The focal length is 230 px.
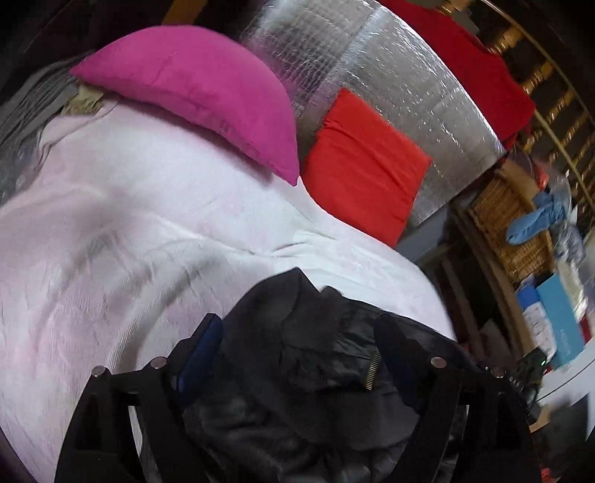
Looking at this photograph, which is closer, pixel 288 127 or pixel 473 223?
pixel 288 127

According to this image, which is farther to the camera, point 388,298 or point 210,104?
point 388,298

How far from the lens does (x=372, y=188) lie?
2.122 ft

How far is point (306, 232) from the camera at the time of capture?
431 millimetres

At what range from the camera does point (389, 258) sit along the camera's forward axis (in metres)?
0.62

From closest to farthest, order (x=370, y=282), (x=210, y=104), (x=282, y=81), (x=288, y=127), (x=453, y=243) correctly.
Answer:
(x=210, y=104)
(x=288, y=127)
(x=370, y=282)
(x=282, y=81)
(x=453, y=243)

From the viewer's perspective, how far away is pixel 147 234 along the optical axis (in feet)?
0.80

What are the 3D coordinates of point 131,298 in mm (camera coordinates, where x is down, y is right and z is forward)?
(46, -170, 187)

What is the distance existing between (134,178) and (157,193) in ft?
0.15

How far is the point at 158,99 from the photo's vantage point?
0.23 metres

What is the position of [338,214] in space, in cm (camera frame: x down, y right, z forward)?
(-10.9, 11.3, 61.1)

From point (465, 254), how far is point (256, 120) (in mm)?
1099

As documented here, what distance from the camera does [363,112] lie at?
1.996 feet

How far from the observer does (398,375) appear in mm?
78

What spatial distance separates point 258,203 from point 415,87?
0.70 m

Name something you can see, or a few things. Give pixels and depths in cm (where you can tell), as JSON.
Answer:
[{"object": "dark jacket", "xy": [316, 346]}, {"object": "pink pillow", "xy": [201, 93], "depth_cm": 24.2}, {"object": "white bedspread", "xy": [149, 230], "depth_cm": 25.0}]

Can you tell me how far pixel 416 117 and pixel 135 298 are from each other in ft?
2.98

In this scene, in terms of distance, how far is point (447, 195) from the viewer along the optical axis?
2.648 feet
